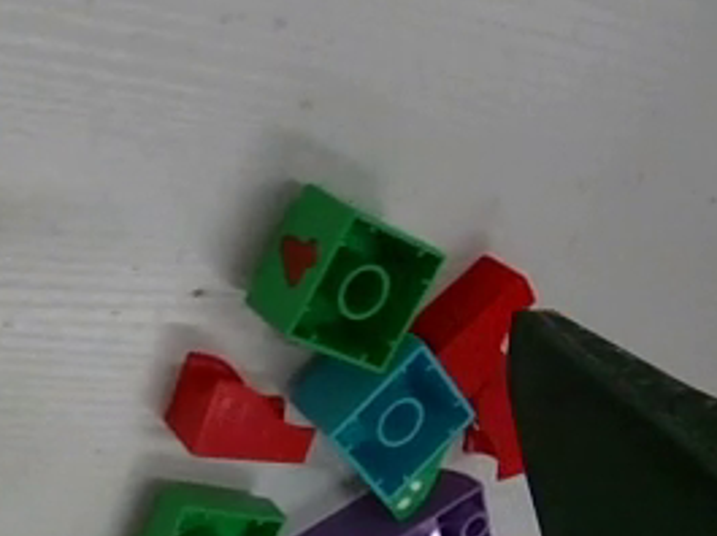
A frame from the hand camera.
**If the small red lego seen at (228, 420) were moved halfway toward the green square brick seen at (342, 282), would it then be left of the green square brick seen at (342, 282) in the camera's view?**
Yes.

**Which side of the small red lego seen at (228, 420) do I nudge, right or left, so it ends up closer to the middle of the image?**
Left.

